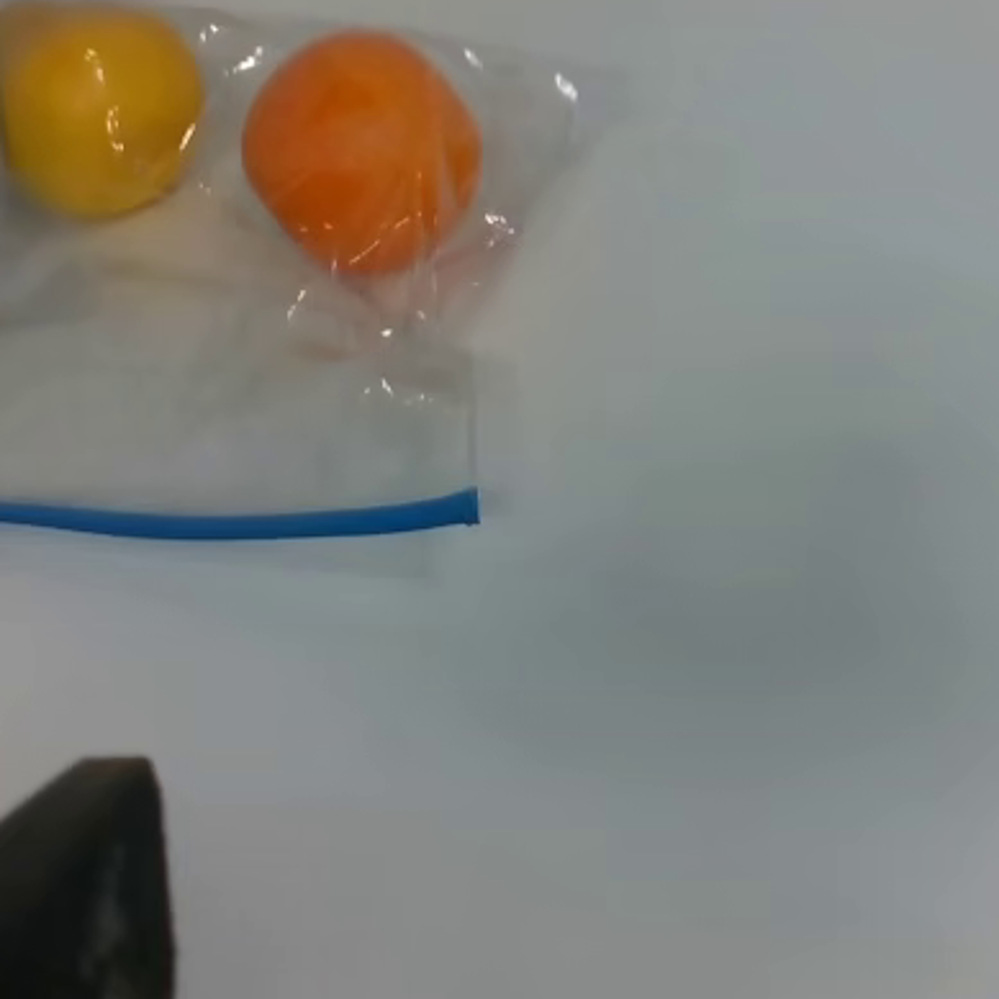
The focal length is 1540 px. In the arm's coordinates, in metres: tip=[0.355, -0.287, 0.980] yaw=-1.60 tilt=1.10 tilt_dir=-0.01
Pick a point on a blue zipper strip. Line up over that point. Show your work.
Blue zipper strip: at (132, 517)
Where the gripper would land: below the image
Gap right in the image ~ -0.155 m
Gap up in the image ~ 0.237 m
Image right, in the arm's axes = (cos(yaw), sin(yaw)) = (cos(-1.60), sin(-1.60)) = (-0.029, -1.000)
Image up, in the arm's axes = (-sin(yaw), cos(yaw)) = (1.000, -0.029)
Move = gap right * image right + gap up * image up = -0.155 * (-0.029, -1.000) + 0.237 * (1.000, -0.029) = (0.241, 0.148) m
Target = tip + move = (0.355, -0.287) + (0.241, 0.148) = (0.596, -0.139) m
Distance to move = sqrt(0.241**2 + 0.148**2) = 0.283 m
Lined up before moving (within 0.02 m)? 0.283 >= 0.02, so no
